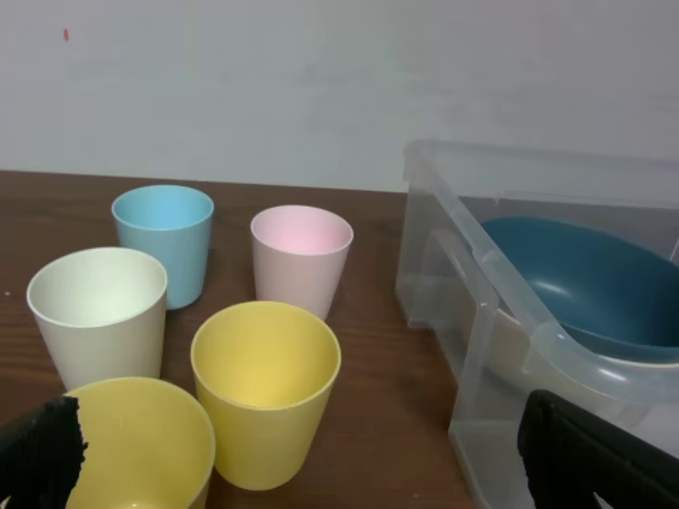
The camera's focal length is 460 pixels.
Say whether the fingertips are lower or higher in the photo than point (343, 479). In the photo, the fingertips appear higher than point (343, 479).
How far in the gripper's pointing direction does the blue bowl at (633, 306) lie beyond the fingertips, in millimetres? That'd be 226 millimetres.
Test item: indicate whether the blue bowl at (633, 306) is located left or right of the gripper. Right, I think.
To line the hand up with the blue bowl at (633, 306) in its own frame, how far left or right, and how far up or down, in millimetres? Move the gripper 261 millimetres to the right and 116 millimetres down.
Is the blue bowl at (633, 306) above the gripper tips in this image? Yes.
